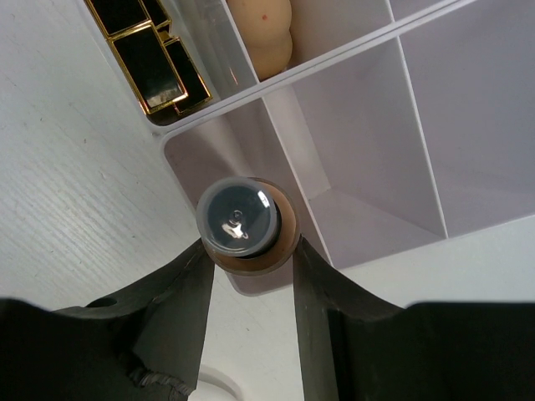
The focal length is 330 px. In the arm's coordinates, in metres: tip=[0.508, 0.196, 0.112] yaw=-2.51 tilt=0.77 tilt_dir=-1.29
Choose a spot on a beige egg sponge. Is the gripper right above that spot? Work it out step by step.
Beige egg sponge: pixel (262, 21)
Spot straight below the gripper: (253, 241)
Offset right in the image ≈ 0.010 m
Offset up in the image ≈ 0.102 m
Image right, in the arm's axes = (cos(yaw), sin(yaw)) = (cos(-2.51), sin(-2.51)) = (-0.807, -0.590)
Image up, in the arm's axes = (-sin(yaw), cos(yaw)) = (0.590, -0.807)
Move = offset right * image right + offset up * image up = 0.010 * (-0.807, -0.590) + 0.102 * (0.590, -0.807) = (0.052, -0.088) m
Target = tip + move = (0.508, 0.196) + (0.052, -0.088) = (0.560, 0.108) m
Length of the move = sqrt(0.052^2 + (-0.088)^2) = 0.102 m
Lined up (within 0.02 m)? 0.102 >= 0.02, so no
